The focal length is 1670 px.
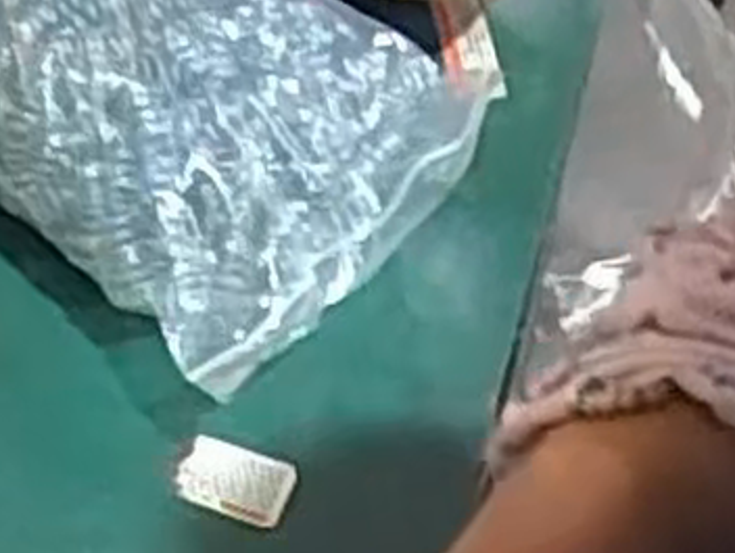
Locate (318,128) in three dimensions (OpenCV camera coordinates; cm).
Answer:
(-1.9, -5.9, 66.1)

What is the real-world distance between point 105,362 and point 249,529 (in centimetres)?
8.8

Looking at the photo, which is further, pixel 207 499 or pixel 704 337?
pixel 207 499

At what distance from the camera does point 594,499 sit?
0.330m

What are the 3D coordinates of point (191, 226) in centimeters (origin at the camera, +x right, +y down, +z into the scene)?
(-6.5, -1.9, 61.9)

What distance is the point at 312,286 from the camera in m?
0.624

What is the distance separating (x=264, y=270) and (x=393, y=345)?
0.219 feet

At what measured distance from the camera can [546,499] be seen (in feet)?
1.080

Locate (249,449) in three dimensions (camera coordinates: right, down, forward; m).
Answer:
(-0.044, 0.065, 0.626)

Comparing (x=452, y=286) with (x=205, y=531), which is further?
(x=452, y=286)

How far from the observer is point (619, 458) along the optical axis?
334 millimetres

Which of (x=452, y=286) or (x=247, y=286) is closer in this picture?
(x=247, y=286)

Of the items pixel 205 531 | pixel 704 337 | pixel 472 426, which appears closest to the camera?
pixel 704 337

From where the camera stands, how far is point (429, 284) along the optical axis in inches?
26.96

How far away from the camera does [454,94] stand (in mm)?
685

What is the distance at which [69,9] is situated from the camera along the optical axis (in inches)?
24.72

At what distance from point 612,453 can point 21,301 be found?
37.1 centimetres

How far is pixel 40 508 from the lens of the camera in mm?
597

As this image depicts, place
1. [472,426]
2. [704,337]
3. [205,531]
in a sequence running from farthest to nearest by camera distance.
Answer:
[472,426]
[205,531]
[704,337]

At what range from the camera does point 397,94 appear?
2.228 ft

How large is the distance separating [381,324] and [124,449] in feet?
0.378

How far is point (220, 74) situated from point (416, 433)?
0.160 metres

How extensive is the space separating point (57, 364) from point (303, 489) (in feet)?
0.349
